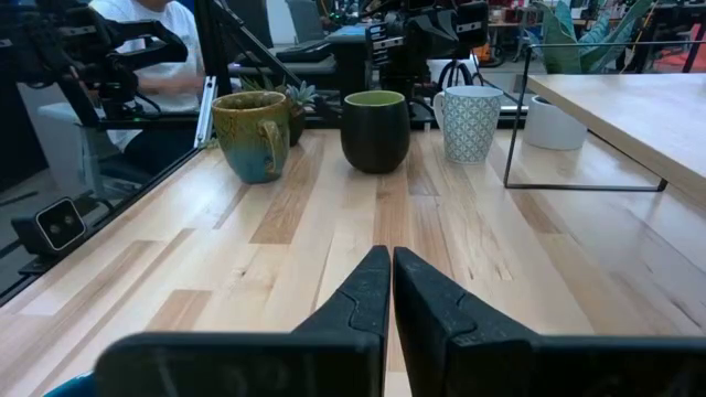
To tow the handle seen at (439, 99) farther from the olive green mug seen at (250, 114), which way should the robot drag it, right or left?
Right.
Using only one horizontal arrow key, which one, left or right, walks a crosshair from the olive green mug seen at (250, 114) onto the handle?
Right.
